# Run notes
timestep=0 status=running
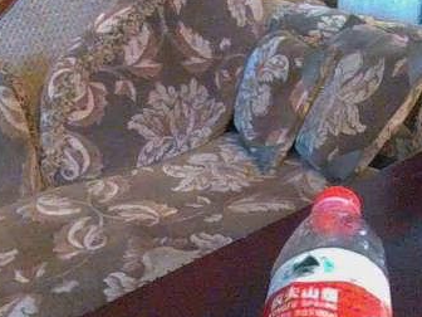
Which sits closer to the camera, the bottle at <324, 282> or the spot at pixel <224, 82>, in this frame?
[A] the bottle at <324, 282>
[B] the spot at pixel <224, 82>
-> A
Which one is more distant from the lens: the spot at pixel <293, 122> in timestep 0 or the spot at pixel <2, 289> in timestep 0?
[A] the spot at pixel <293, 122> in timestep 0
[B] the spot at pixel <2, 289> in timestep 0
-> A
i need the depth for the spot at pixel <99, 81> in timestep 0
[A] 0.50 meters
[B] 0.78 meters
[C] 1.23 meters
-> C
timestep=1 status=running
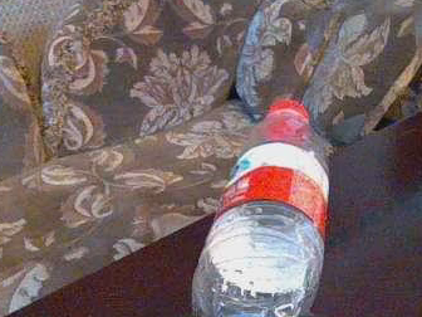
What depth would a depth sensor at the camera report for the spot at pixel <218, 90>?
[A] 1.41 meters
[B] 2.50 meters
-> A
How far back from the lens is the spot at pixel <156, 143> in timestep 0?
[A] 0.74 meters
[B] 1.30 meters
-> B
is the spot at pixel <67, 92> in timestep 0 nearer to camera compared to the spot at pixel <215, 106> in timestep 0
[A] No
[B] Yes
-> B
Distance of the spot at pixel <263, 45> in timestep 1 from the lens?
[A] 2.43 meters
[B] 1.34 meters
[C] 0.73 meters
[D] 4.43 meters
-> B
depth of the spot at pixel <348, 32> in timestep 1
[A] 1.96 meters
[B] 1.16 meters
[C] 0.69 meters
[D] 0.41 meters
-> B
